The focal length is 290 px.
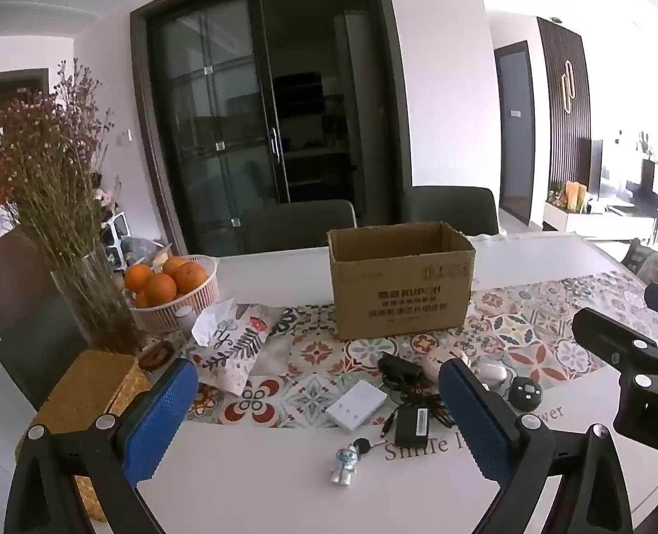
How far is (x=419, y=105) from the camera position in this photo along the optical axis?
136.9 centimetres

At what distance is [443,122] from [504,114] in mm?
2802

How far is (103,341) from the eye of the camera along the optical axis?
0.407 m

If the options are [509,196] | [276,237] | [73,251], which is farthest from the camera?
[509,196]

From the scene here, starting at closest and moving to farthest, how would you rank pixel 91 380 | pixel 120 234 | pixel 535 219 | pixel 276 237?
pixel 91 380 → pixel 276 237 → pixel 120 234 → pixel 535 219

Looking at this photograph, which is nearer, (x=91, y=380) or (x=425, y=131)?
(x=91, y=380)

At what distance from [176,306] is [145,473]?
0.544 metres

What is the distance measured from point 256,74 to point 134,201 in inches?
44.42

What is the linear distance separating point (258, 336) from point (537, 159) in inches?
126.54

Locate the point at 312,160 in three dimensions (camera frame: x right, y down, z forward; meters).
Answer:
(-0.107, -0.718, 1.869)

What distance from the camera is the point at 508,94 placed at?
9.397ft

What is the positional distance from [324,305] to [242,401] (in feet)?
0.881

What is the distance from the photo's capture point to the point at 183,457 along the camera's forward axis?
300 mm

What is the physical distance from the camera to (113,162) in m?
1.475

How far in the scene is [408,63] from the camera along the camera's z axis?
49.53 inches

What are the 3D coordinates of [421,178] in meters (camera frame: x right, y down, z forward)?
(0.529, -0.507, 1.566)

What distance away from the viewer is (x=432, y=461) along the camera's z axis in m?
0.279

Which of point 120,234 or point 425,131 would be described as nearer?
point 425,131

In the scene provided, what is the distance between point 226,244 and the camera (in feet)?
6.217

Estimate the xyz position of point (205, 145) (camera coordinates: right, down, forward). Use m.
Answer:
(-0.748, -0.754, 1.577)

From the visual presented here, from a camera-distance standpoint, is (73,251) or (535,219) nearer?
(73,251)

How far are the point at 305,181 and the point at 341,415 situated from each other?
1.776 metres

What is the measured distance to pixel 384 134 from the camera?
1.654m
